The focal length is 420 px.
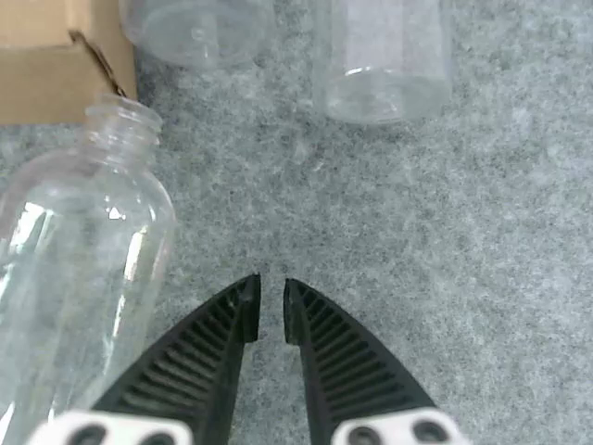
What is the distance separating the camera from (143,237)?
109mm

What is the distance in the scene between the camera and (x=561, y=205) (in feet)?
0.544

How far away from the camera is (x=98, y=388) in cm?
11.0

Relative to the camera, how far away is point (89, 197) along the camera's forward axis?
0.099m

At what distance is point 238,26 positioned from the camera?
14.5 cm

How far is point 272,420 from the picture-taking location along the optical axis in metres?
0.137

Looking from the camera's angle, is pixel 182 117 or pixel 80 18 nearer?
pixel 80 18

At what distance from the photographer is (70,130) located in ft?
0.434

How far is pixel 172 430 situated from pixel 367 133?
0.113 meters

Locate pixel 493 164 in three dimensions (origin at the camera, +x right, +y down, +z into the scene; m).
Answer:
(0.072, -0.023, 0.161)

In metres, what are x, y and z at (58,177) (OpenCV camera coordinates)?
(-0.057, -0.011, 0.098)

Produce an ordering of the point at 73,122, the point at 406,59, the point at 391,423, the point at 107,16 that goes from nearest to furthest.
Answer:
the point at 391,423 < the point at 107,16 < the point at 73,122 < the point at 406,59

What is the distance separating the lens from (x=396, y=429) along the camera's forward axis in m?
0.074

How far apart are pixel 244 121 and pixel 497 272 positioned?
10.8cm

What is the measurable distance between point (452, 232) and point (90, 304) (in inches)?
4.74

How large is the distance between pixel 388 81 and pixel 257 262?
0.269 ft

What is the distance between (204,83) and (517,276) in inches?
5.27

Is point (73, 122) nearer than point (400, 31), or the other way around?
point (73, 122)

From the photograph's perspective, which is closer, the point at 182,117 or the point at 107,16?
the point at 107,16

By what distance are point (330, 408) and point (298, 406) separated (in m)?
0.062

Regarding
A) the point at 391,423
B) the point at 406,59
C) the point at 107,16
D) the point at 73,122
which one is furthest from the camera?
the point at 406,59

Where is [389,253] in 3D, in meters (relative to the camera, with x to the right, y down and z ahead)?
(0.030, 0.011, 0.149)

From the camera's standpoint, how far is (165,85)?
0.451 feet
